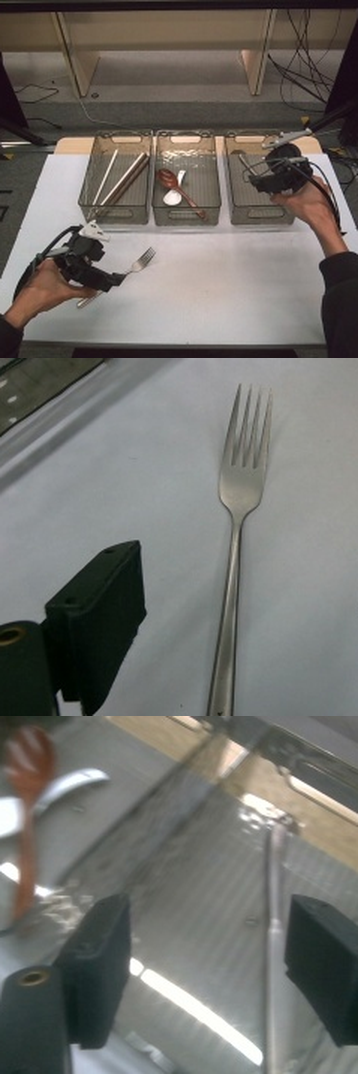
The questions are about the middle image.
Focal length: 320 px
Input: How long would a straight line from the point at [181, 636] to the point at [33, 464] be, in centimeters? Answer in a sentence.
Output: Measured point to point, the point at [181, 636] and the point at [33, 464] are 11.7 centimeters apart.
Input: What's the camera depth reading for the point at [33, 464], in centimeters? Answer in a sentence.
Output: From the lens, the point at [33, 464] is about 18.2 centimeters away.
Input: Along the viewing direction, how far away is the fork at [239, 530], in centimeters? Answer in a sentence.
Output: The z-distance from the camera to the fork at [239, 530] is 16.5 centimeters.
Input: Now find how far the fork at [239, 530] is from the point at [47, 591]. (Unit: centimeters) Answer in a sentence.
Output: Between the point at [47, 591] and the fork at [239, 530], the distance is 9.8 centimeters.
